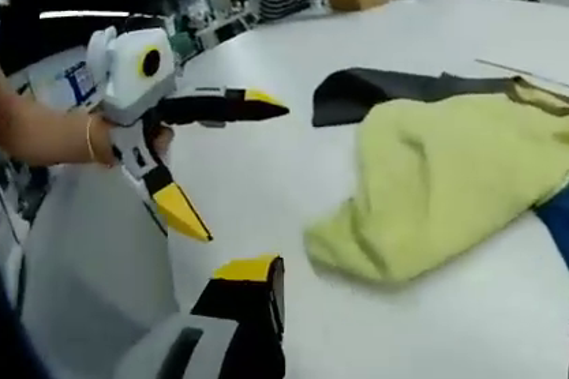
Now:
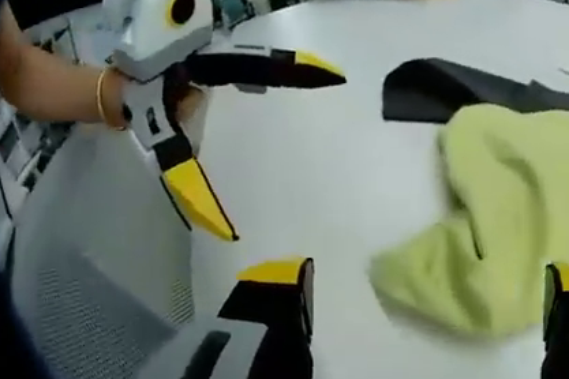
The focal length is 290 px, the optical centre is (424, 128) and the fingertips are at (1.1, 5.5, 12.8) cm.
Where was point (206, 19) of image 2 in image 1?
[170, 69]
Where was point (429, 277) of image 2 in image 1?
[345, 242]
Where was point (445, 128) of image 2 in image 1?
[360, 126]
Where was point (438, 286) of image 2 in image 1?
[352, 248]
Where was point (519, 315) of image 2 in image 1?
[417, 264]
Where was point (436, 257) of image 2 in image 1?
[350, 226]
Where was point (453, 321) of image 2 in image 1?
[365, 273]
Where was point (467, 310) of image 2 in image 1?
[373, 263]
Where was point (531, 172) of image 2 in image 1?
[429, 150]
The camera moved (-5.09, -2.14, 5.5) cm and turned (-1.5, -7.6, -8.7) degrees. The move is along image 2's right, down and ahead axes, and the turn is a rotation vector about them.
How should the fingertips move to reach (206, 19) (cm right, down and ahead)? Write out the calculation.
Same point in image 1: (170, 69)
Lens distortion: too large to triangulate
Estimated depth ~ 15.1 cm
Right of the camera ~ -15.4 cm
Down from the camera ~ -7.8 cm
Offset = (right, down, depth) - fingertips = (-15.4, -7.8, 15.1) - (1.1, 5.5, 12.8) = (-16.5, -13.3, 2.3) cm
If I closed now, would that point be between the fingertips? no
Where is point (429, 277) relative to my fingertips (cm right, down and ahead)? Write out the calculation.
Same point in image 1: (345, 242)
Lens distortion: too large to triangulate
Estimated depth ~ 15.9 cm
Right of the camera ~ 0.3 cm
Down from the camera ~ 9.0 cm
Offset = (right, down, depth) - fingertips = (0.3, 9.0, 15.9) - (1.1, 5.5, 12.8) = (-0.8, 3.5, 3.1) cm
If I closed now, would that point be between the fingertips? no
